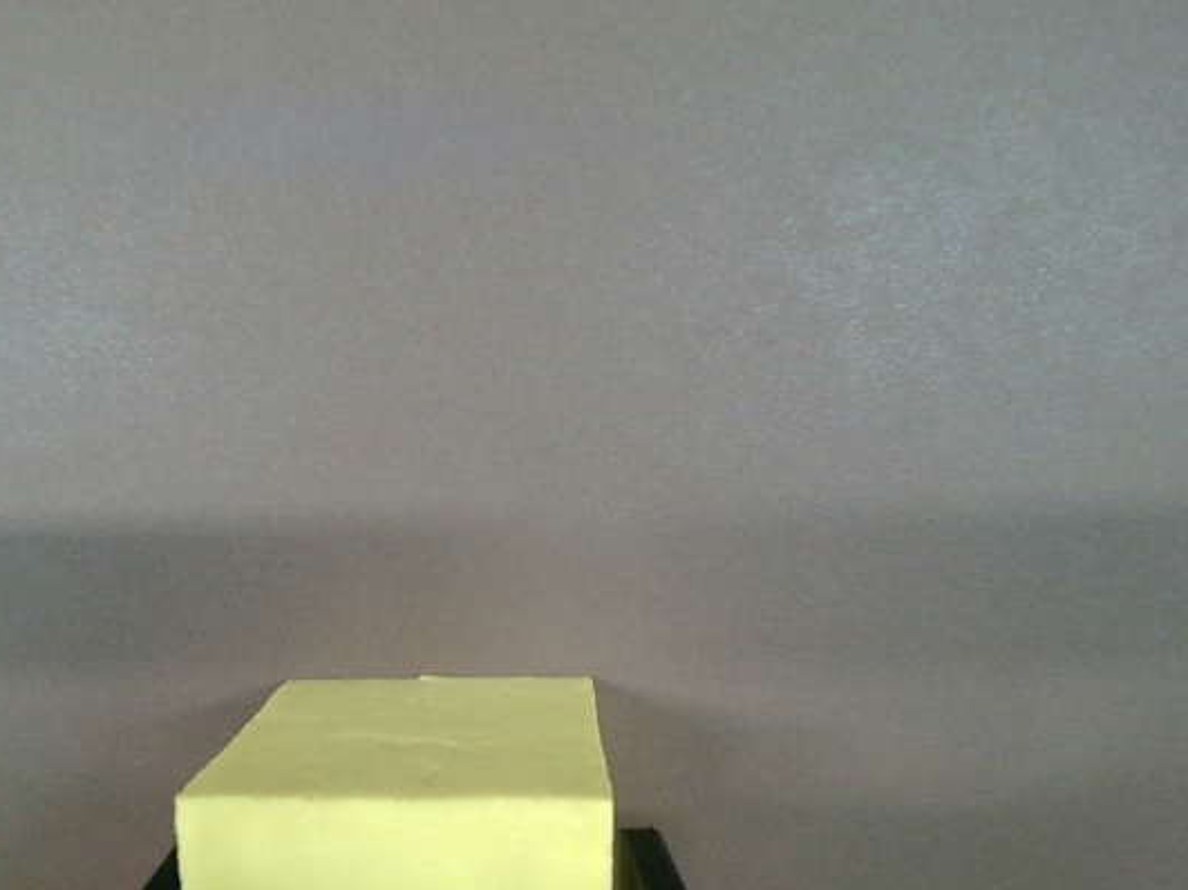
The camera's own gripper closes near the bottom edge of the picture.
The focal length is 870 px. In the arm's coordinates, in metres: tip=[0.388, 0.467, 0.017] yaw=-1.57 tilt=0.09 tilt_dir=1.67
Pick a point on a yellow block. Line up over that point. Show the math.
Yellow block: pixel (406, 862)
Where the gripper would land: (422, 855)
Gap right in the picture ~ 0.004 m
Gap up in the picture ~ 0.020 m
Picture right, in the arm's axes = (cos(yaw), sin(yaw)) = (cos(-1.57), sin(-1.57)) = (0.001, -1.000)
Picture up, in the arm's axes = (-sin(yaw), cos(yaw)) = (1.000, 0.001)
Move = gap right * picture right + gap up * picture up = 0.004 * (0.001, -1.000) + 0.020 * (1.000, 0.001) = (0.020, -0.004) m
Target = tip + move = (0.388, 0.467) + (0.020, -0.004) = (0.408, 0.463) m
Length of the move = sqrt(0.020**2 + (-0.004)**2) = 0.02040 m
Lined up before moving (within 0.02 m)? 0.02040 >= 0.02, so no
